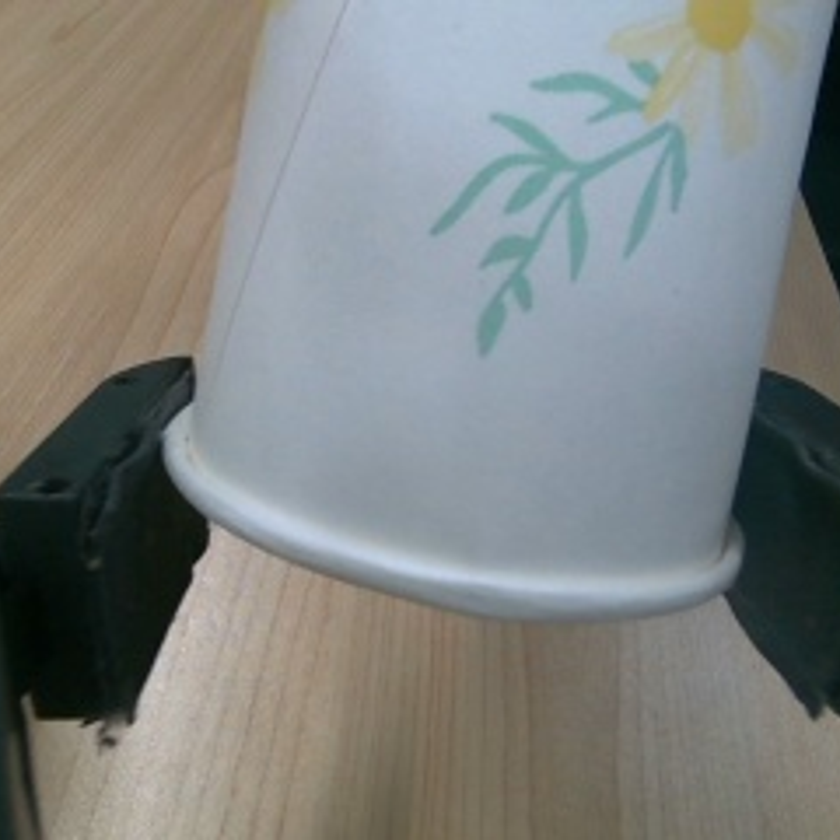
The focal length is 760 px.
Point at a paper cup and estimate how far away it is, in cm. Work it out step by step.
Pixel: (456, 432)
Opposite edges: (228, 234), (766, 326)
Size in the image = sqrt((766 - 228)**2 + (326 - 234)**2) = 546 px
Actual size ~ 4.8 cm
Depth = focal length * actual size / size in the image = 760 * 4.8 / 546 = 6.7 cm
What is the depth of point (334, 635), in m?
0.17
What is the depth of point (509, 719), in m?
0.17
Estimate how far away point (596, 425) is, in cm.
6.2
